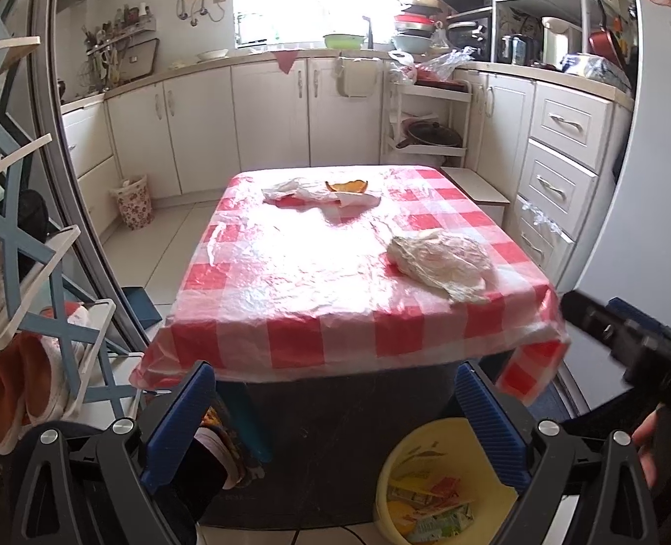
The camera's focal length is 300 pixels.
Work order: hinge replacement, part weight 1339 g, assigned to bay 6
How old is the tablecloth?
I can't tell the tablecloth's age from a photo.
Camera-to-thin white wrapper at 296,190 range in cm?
54.9 centimeters
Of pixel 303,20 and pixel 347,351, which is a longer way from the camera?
pixel 303,20
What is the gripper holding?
The gripper's blue-padded jaws are open and don't appear to be holding anything.
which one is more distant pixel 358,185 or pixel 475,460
pixel 358,185
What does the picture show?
It shows a kitchen with white cabinets, a table under a red and white checked cover with crumpled white items on it, and a yellow bin in front holding some colourful packaging.
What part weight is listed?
The listed part weight is 1339 g.
